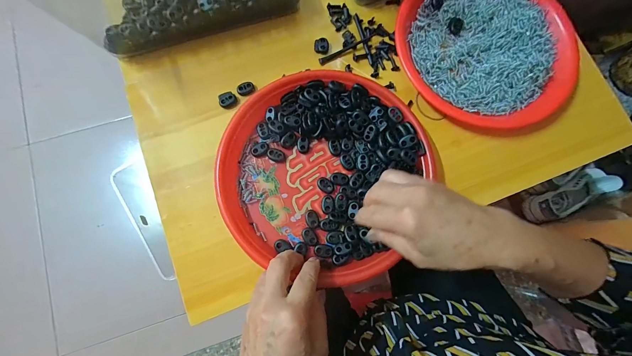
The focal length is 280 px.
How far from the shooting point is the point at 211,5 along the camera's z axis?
0.33 metres

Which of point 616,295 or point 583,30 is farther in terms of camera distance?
point 583,30

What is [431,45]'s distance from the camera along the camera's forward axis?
1.202 feet

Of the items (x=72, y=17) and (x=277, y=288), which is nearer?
(x=277, y=288)

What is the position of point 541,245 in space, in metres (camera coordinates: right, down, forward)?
(0.182, 0.054, 0.228)

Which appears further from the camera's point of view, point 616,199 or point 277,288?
point 616,199

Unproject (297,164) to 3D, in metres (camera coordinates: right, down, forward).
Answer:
(-0.022, -0.016, 0.334)

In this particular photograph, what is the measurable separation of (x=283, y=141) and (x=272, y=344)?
8.09 inches

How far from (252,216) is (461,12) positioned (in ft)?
1.24

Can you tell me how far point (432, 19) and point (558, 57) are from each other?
16.6 cm

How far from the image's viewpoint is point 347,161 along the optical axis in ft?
1.09

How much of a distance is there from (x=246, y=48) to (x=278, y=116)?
11.2cm

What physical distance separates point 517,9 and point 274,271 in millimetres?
437

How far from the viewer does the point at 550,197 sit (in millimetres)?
754

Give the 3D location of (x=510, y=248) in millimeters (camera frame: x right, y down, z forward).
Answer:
(152, 55, 220)

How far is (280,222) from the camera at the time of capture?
0.32 m

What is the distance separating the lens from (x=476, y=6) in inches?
14.69

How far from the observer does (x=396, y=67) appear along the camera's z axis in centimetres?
36.4

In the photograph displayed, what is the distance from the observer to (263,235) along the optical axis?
31.7 centimetres

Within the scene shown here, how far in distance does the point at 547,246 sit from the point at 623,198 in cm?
94.3

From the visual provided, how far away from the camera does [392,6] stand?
386 mm

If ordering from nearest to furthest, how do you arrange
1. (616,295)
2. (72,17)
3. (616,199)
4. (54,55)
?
1. (616,295)
2. (72,17)
3. (616,199)
4. (54,55)

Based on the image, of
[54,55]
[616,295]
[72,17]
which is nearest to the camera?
[616,295]
